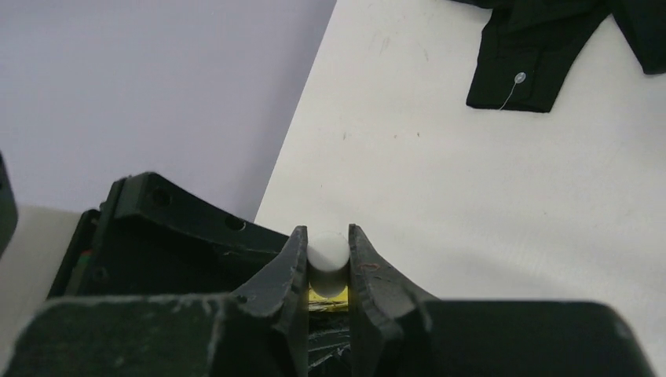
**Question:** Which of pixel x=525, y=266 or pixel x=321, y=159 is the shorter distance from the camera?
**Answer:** Pixel x=525, y=266.

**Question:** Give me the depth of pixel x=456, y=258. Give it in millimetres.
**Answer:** 357 mm.

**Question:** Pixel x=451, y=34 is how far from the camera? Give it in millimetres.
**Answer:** 441 mm.

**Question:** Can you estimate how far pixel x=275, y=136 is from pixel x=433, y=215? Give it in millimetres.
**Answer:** 396 mm.

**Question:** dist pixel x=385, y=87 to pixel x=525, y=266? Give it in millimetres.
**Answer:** 309 mm.

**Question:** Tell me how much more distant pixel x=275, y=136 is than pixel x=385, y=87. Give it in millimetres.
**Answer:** 179 mm.

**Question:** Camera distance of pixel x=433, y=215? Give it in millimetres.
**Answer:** 390 mm.

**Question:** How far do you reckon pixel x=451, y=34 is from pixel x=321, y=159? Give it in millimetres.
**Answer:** 259 mm.

